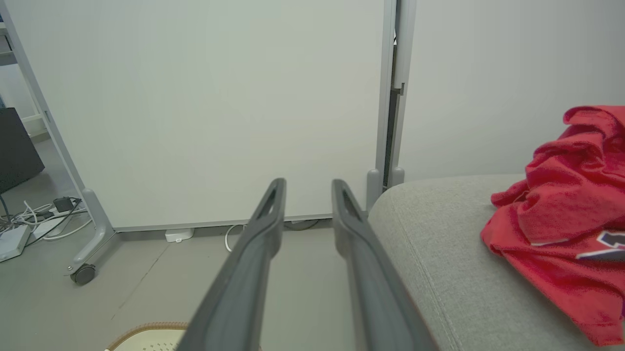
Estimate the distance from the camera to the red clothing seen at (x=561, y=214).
20.3 centimetres

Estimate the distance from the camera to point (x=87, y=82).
62.8 centimetres

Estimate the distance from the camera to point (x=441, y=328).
23.6 centimetres

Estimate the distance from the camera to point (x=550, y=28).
58.9 centimetres

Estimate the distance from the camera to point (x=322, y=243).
82.6 centimetres

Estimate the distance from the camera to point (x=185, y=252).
82.4 centimetres

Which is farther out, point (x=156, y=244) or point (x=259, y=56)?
Point (x=156, y=244)

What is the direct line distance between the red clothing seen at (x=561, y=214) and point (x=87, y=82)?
98.6 centimetres

